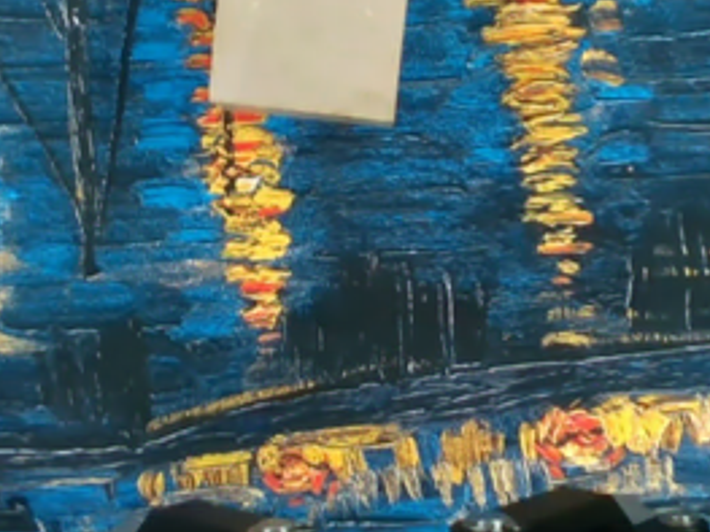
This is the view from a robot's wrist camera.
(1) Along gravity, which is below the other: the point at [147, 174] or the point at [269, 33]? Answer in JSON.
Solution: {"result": "point at [147, 174]"}
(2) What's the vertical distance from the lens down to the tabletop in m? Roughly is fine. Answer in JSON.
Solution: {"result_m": 0.44}
